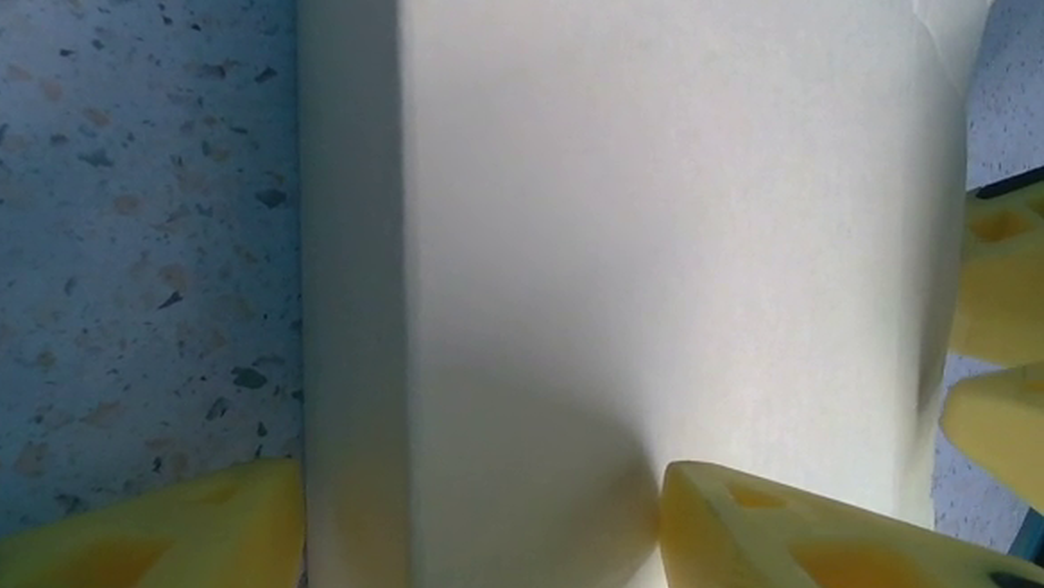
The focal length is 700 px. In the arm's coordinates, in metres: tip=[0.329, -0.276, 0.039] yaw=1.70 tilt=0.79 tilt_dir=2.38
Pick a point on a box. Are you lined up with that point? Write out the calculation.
Box: at (615, 169)
Going straight down, the gripper lands at: (480, 495)
Gap right in the picture ≈ 0.009 m
Gap up in the picture ≈ 0.043 m
Picture right, in the arm's axes = (cos(yaw), sin(yaw)) = (cos(1.70), sin(1.70)) = (-0.129, 0.992)
Picture up, in the arm's axes = (-sin(yaw), cos(yaw)) = (-0.992, -0.129)
Move = gap right · picture right + gap up · picture up = 0.009 · (-0.129, 0.992) + 0.043 · (-0.992, -0.129) = (-0.044, 0.003) m
Target = tip + move = (0.329, -0.276) + (-0.044, 0.003) = (0.285, -0.273) m
Distance to move = √((-0.044)² + 0.003²) = 0.044 m
Lined up (within 0.02 m)? 0.044 ≥ 0.02, so no
